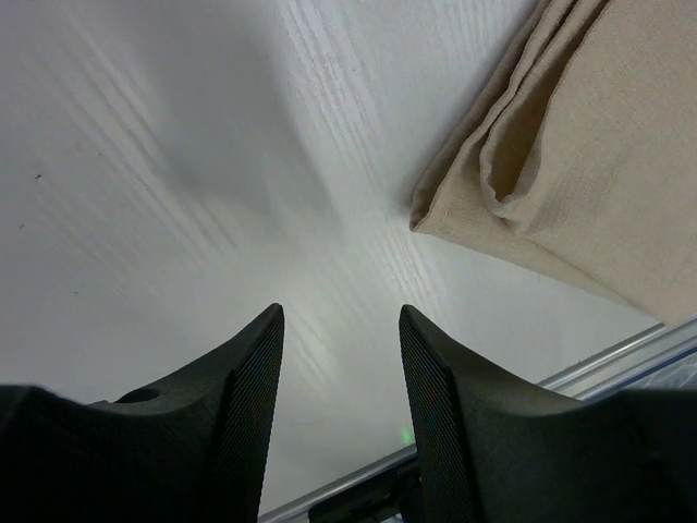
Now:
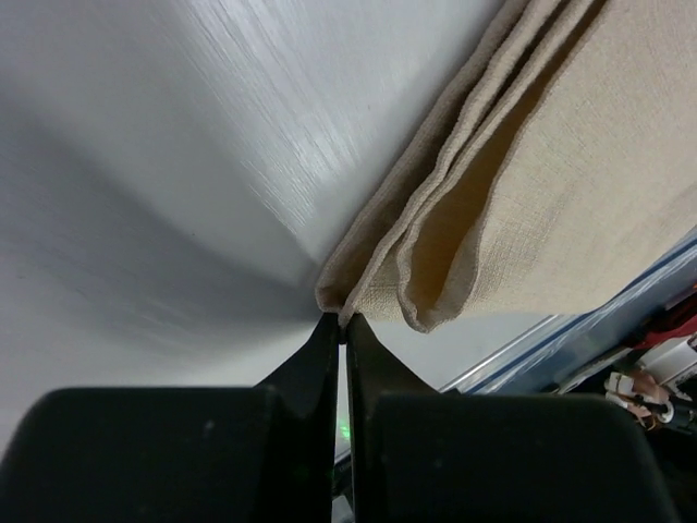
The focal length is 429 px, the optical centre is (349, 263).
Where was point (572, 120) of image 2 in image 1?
[632, 46]
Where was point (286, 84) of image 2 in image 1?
out of view
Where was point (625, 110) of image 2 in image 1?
[681, 53]
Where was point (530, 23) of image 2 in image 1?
out of view
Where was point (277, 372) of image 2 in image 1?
on the gripper
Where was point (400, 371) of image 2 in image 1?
on the gripper
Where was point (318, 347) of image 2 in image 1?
on the gripper
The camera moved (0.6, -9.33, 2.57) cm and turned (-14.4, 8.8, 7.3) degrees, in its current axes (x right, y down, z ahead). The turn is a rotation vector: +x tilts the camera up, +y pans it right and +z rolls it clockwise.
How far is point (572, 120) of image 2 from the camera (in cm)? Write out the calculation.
Same point in image 1: (632, 46)
Lens distortion: small
With the camera's turn undone = (632, 46) rotated by (14.4, -8.8, -7.3) degrees = (549, -120)
Shift in y = -120 − 120 = -240 px
Pixels from centre = -120 − 263 = -383 px
Depth = (focal length × move down − pixels from centre × move ahead) / shift = (429 × (-9.33) − (-383) × 2.57) / (-240) = (-4002.57 − (-984.31)) / (-240) = -3018.26 / (-240) = 12.6 cm
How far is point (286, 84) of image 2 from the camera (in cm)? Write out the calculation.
Same point in image 1: out of view, so can't triangulate
Depth ≈ 7.7 cm
